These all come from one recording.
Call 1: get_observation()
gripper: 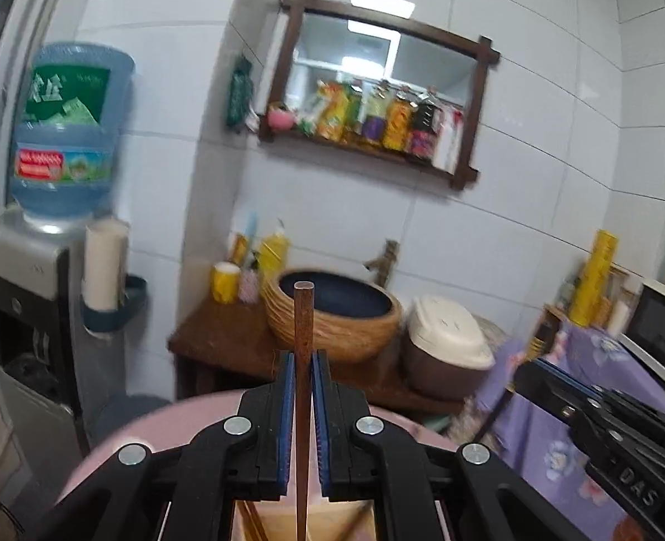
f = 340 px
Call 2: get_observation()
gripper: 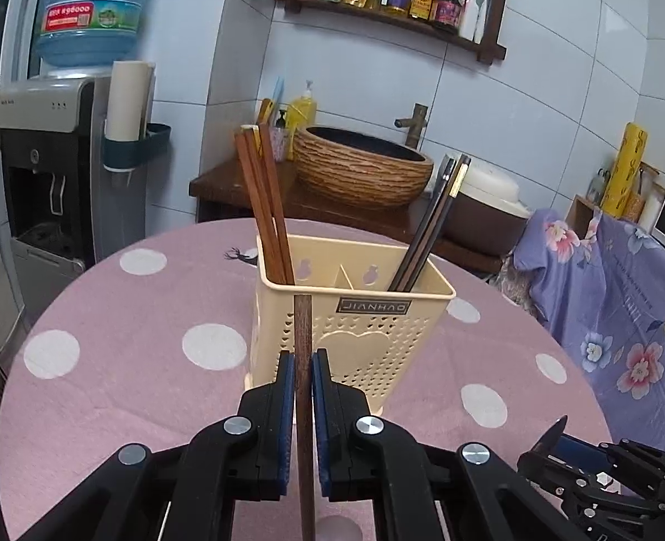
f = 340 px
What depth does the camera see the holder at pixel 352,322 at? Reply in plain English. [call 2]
The distance between the lens and the holder at pixel 352,322 is 22.7 centimetres.
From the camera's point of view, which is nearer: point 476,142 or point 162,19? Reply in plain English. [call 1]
From the camera's viewpoint, the closer of point 476,142 and point 162,19 is point 162,19.
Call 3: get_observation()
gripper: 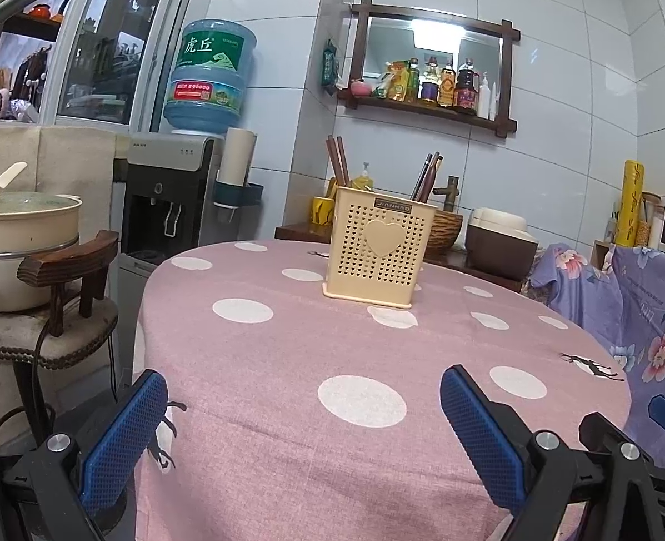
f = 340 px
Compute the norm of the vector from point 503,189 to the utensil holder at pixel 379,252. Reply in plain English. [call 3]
A string stretched from point 503,189 to the utensil holder at pixel 379,252 would measure 109.6 centimetres.
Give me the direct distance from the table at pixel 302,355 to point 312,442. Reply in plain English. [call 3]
Measured in 3D, the distance from the table at pixel 302,355 to point 312,442 is 11.5 centimetres.
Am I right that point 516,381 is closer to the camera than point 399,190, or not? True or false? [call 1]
true
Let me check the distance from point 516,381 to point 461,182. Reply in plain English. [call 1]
In the real scene, point 516,381 and point 461,182 are separated by 102.5 centimetres, point to point.
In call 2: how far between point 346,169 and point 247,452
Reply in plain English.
The vector from point 346,169 to point 247,452 has a length of 72.4 centimetres.
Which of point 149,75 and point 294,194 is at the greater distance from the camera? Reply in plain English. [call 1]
As for point 149,75 and point 294,194, the farther away is point 294,194.
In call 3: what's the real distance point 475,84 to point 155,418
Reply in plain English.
Point 475,84 and point 155,418 sit about 145.4 centimetres from each other.
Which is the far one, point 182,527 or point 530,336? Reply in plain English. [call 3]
Of point 182,527 and point 530,336, the one with the larger depth is point 530,336.
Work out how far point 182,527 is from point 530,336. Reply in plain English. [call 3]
Point 530,336 lies at a distance from point 182,527 of about 50.5 centimetres.
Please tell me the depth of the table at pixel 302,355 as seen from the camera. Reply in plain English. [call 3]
By my estimate, the table at pixel 302,355 is 30.4 centimetres from the camera.
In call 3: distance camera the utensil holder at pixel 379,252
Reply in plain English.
The camera depth at the utensil holder at pixel 379,252 is 46.6 centimetres.
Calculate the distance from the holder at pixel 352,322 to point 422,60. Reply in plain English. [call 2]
Taking depth into account, the holder at pixel 352,322 and point 422,60 are 106.2 centimetres apart.
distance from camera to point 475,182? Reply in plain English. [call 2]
Relative to the camera, point 475,182 sits at a depth of 67.9 centimetres.
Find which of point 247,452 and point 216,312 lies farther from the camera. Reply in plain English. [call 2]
For point 247,452 versus point 216,312, the deeper object is point 216,312.
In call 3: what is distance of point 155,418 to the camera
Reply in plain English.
The camera is separated from point 155,418 by 9.0 centimetres.
